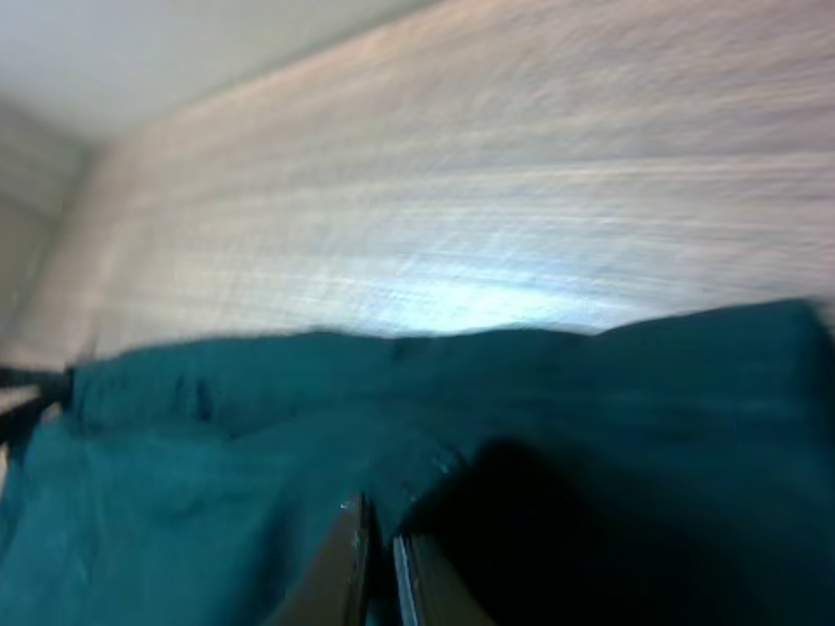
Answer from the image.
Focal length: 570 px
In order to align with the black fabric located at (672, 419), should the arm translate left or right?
right
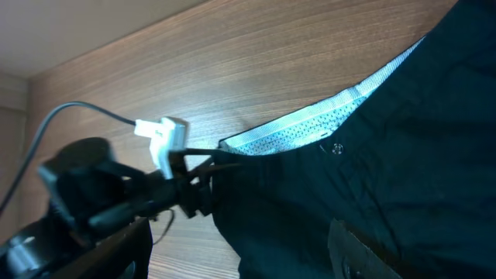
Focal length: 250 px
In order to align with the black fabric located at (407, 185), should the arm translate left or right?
right
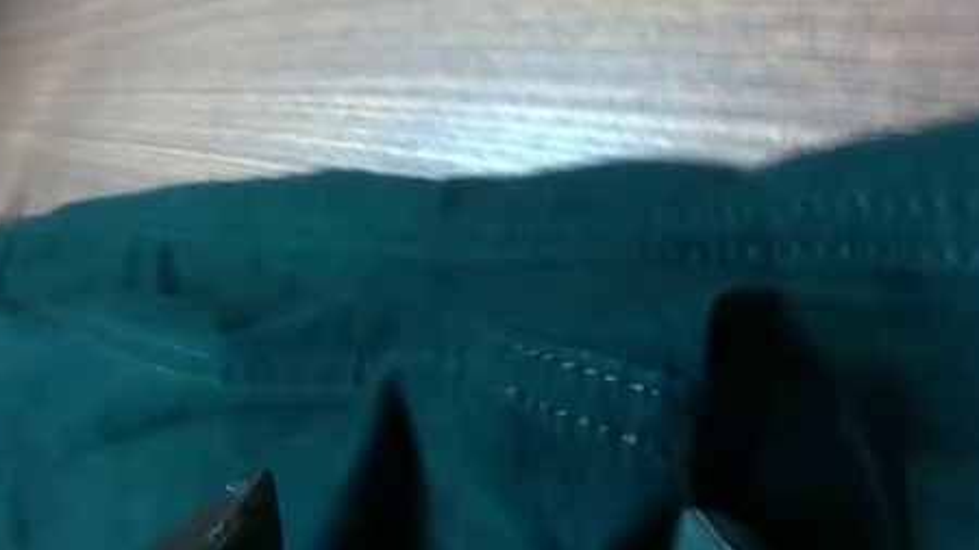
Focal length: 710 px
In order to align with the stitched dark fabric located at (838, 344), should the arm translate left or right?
right
